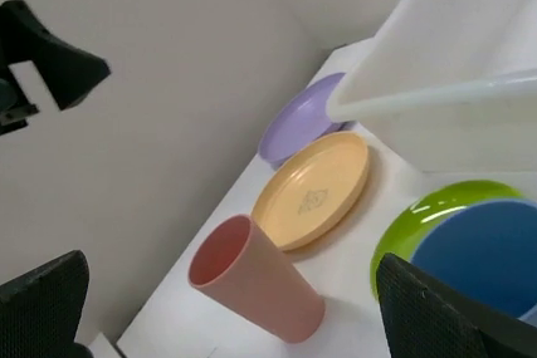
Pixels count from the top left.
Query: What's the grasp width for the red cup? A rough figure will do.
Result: 7 cm
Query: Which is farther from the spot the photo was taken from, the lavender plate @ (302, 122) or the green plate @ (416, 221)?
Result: the lavender plate
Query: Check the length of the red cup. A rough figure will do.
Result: 14 cm
